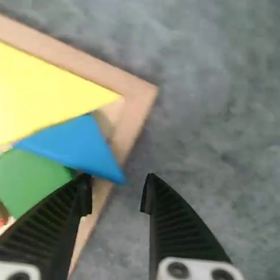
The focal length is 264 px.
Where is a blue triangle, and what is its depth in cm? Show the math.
Position in the image: (71, 146)
Opposite edges: (67, 167), (84, 115)
Apparent span = √((84 - 67)² + (167 - 115)²) = 55 px
Real span ≈ 2.4 cm
Distance = focal length · real span / apparent span = 264 · 2.4 / 55 = 11.5 cm
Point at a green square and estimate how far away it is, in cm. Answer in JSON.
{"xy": [21, 178], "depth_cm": 11.8}
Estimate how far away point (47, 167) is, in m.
0.117
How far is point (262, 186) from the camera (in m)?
0.134
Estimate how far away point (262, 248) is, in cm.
14.3
